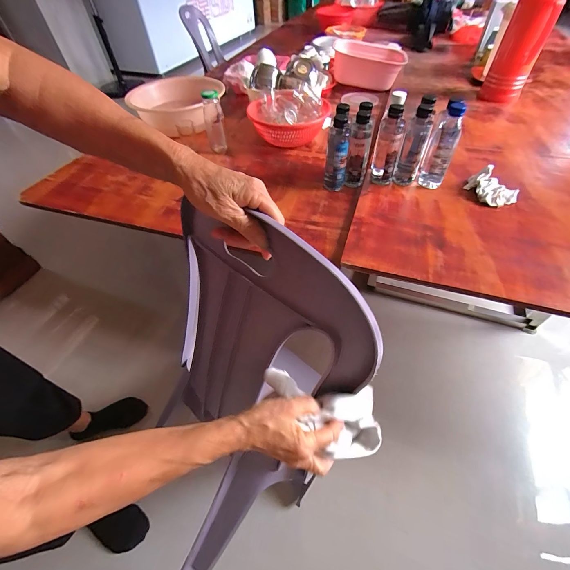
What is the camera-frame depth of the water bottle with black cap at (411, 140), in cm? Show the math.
Edge pixels: (429, 95), (402, 186)
True span across the view ~ 22.9 cm
Span in the image = sqrt((429 - 402)**2 + (186 - 95)**2) = 95 px
Focal length ~ 290 px
Depth = focal length * true span / span in the image = 290 * 22.9 / 95 = 69.9 cm
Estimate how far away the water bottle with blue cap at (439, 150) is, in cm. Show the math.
Edge pixels: (459, 100), (428, 189)
True span across the view ~ 22.7 cm
Span in the image = sqrt((459 - 428)**2 + (189 - 100)**2) = 94 px
Depth = focal length * true span / span in the image = 290 * 22.7 / 94 = 70.0 cm
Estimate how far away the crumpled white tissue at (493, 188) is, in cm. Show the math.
Edge pixels: (477, 172), (510, 204)
True span across the view ~ 11.1 cm
Span in the image = sqrt((510 - 477)**2 + (204 - 172)**2) = 46 px
Depth = focal length * true span / span in the image = 290 * 11.1 / 46 = 70.0 cm
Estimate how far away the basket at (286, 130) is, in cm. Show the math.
Edge pixels: (246, 113), (330, 113)
True span across the view ~ 27.2 cm
Span in the image = 330 - 246 = 84 px
Depth = focal length * true span / span in the image = 290 * 27.2 / 84 = 93.9 cm
